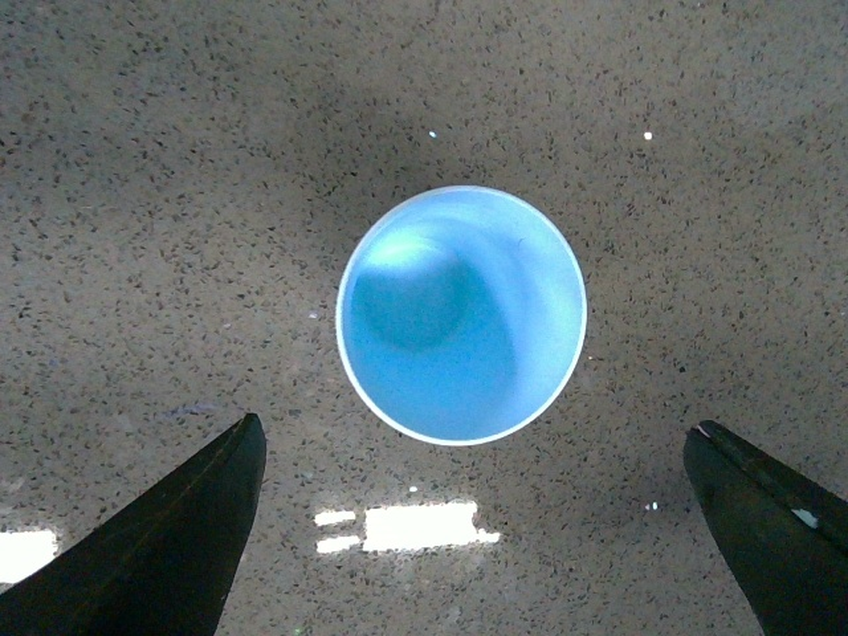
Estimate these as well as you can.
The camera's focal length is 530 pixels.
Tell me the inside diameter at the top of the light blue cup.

7.1 cm

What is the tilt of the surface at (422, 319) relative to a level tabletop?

2°

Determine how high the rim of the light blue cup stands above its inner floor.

8.5 cm

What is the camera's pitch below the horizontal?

78°

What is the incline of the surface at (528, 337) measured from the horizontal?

84°

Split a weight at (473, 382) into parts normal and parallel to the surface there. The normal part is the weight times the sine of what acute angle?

9°

